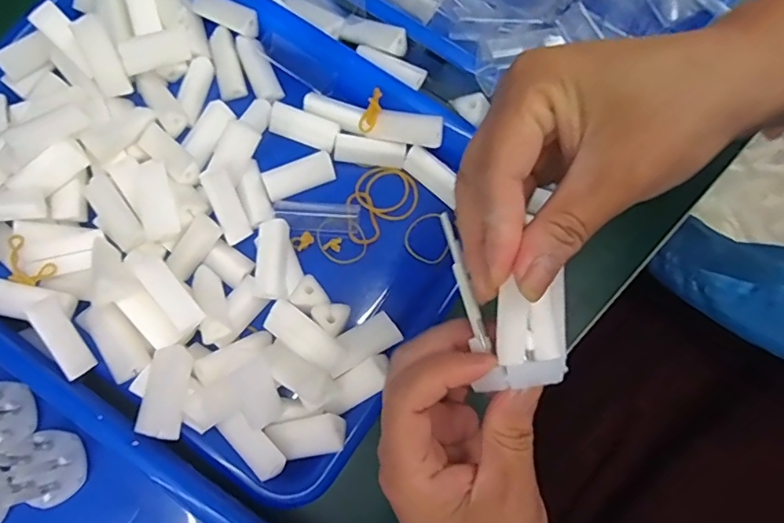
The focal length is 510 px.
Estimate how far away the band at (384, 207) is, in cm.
33.5
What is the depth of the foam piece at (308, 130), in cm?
33.8
